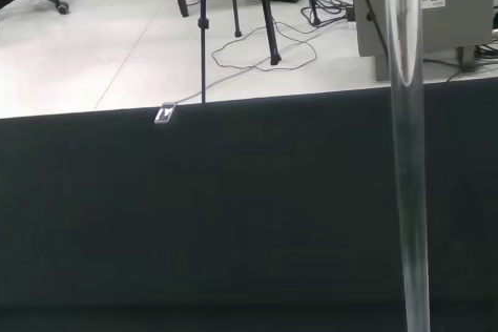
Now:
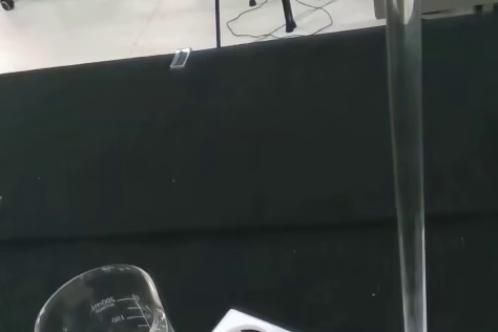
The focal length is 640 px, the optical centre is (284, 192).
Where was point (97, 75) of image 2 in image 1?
[79, 125]
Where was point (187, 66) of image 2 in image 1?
[171, 121]
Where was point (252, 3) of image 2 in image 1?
[238, 34]
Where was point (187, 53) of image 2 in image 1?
[172, 107]
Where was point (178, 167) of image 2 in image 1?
[159, 232]
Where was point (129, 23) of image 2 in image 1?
[114, 49]
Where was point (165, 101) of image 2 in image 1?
[148, 158]
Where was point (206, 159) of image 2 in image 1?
[188, 224]
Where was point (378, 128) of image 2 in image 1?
[361, 199]
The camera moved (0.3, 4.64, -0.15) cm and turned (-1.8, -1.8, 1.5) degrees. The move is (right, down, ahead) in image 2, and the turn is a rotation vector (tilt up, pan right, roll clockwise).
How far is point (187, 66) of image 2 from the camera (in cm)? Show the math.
In image 1: (171, 121)
Lens distortion: small
Without the rotation = (171, 121) rotated by (1.8, 1.8, -1.5) degrees = (189, 104)
Disparity in y = 104 - 66 = 38 px
Pixels from centre = 104 - 192 = -88 px
Depth = (focal length * move down - pixels from centre * move ahead) / disparity = (640 * 4.64 - (-88) * (-0.15)) / 38 = (2969.6 - 13.2) / 38 = 2956.4 / 38 = 77.8 cm
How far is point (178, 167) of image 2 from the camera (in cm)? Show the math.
In image 1: (159, 232)
Lens distortion: small
Without the rotation = (159, 232) rotated by (1.8, 1.8, -1.5) degrees = (181, 215)
Disparity in y = 215 - 167 = 48 px
Pixels from centre = 215 - 192 = 23 px
Depth = (focal length * move down - pixels from centre * move ahead) / disparity = (640 * 4.64 - 23 * (-0.15)) / 48 = (2969.6 - (-3.45)) / 48 = 2973.05 / 48 = 61.9 cm
